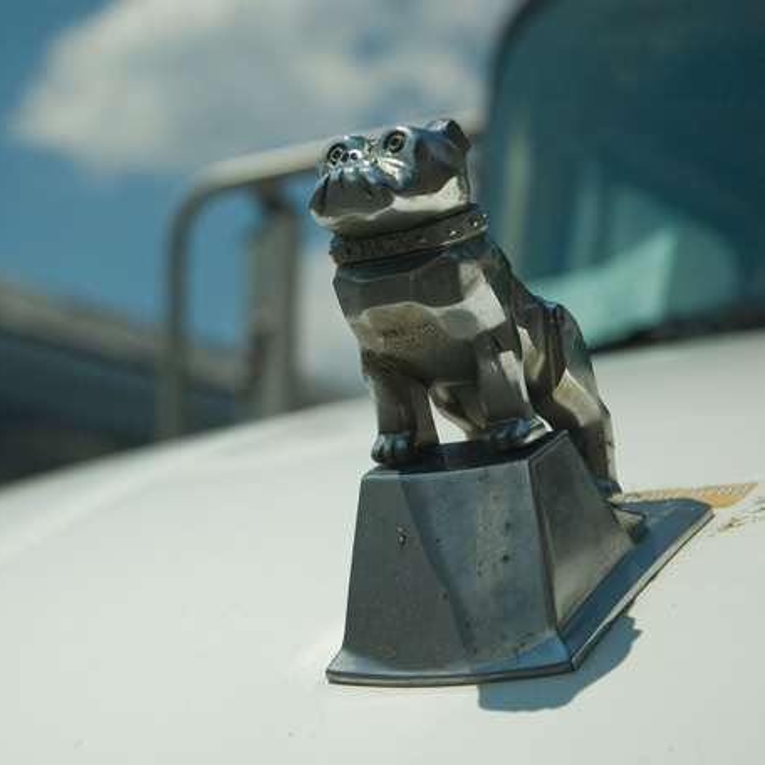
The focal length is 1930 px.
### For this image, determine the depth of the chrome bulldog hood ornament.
47.7 centimetres

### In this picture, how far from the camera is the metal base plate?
47.2 centimetres

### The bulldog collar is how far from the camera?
46.6 centimetres

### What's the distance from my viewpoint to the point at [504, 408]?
48.5 centimetres

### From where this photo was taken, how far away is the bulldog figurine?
47.1 centimetres

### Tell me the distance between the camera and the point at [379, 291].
47.0 centimetres

